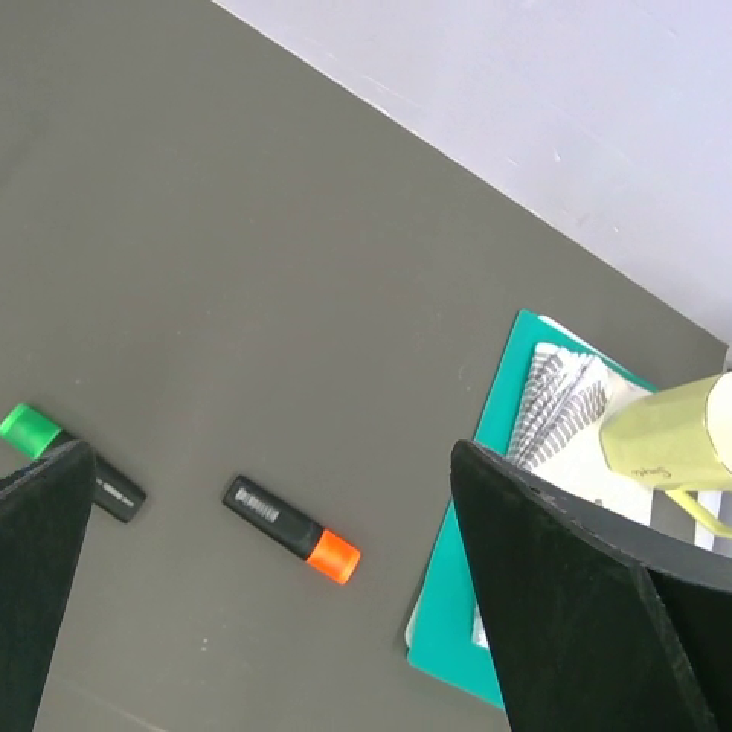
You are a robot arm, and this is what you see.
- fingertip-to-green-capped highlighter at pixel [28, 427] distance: 0.295 metres
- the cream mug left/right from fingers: Right 0.290 metres
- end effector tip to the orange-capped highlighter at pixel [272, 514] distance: 0.285 metres
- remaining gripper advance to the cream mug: 0.146 metres
